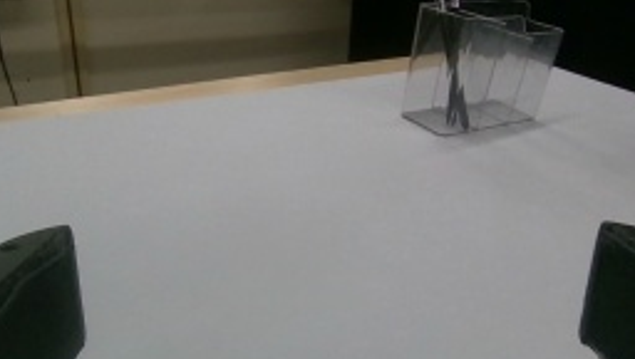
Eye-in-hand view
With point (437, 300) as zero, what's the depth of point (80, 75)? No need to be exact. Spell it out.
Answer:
one hundred twenty-one centimetres
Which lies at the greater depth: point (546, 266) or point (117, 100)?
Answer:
point (117, 100)
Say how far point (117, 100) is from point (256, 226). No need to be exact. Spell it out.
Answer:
thirty centimetres
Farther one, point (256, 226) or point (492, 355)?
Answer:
point (256, 226)
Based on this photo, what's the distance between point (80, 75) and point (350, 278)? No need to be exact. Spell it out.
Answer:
one hundred forty-three centimetres
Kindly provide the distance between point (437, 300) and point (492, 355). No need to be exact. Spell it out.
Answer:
four centimetres
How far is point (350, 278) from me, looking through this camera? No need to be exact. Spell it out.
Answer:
twenty-nine centimetres
